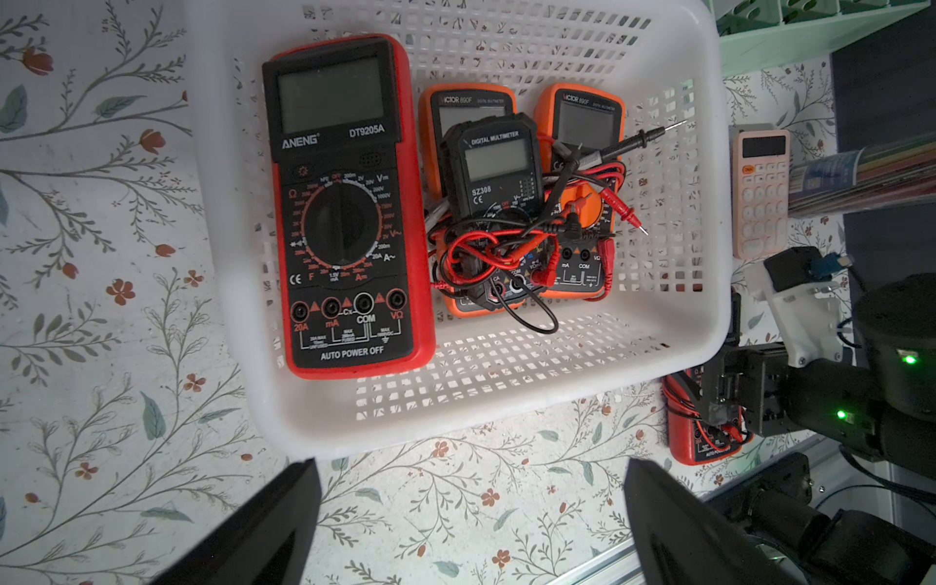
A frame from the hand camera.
Lining the jaws up with the white basket at (x=638, y=49) requires a translation of 14.3 cm right and 13.3 cm up.
The depth at the red-cased multimeter at (x=359, y=325) is 18.2 cm.
In the tool frame, the orange multimeter at (x=580, y=114) is offset from the fingertips by 9.9 cm right, 8.8 cm up and 26.0 cm forward.
